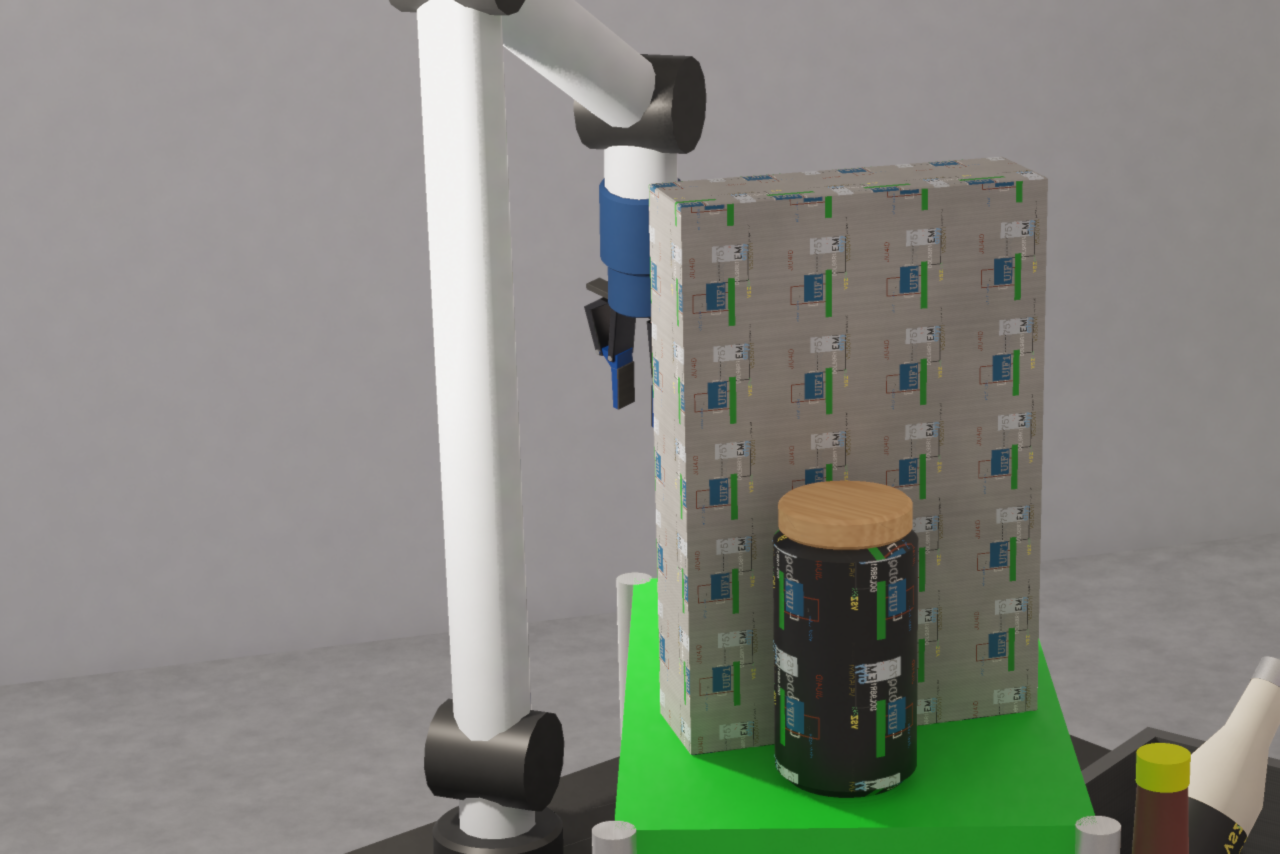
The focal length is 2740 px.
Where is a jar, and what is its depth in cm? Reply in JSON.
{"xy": [845, 638], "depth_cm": 132.0}
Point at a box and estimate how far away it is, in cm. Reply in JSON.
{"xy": [848, 385], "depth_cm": 137.1}
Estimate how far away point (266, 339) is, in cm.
424.5
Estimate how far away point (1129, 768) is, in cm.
198.8
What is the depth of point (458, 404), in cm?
197.1
